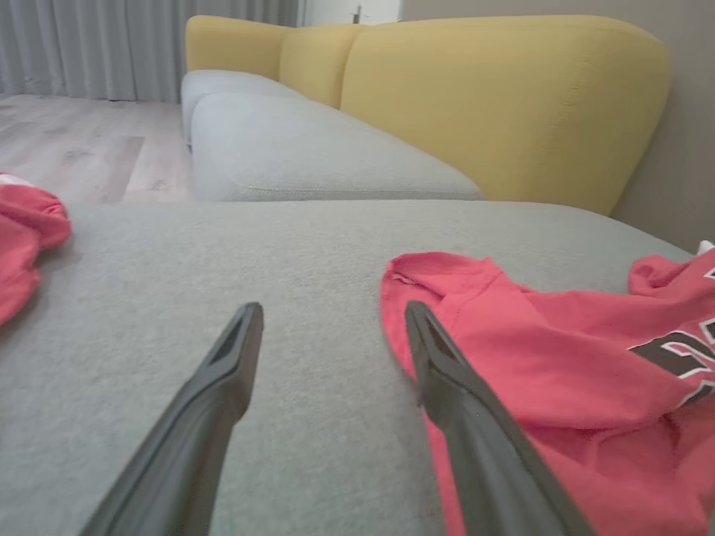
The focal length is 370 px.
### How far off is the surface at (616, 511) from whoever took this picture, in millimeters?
134

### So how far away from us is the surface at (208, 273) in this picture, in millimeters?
256

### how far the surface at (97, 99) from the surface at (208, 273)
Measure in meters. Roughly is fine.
3.61

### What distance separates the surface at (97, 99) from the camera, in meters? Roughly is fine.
2.87

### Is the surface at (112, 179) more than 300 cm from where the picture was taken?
nope

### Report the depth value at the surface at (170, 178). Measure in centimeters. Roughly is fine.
151

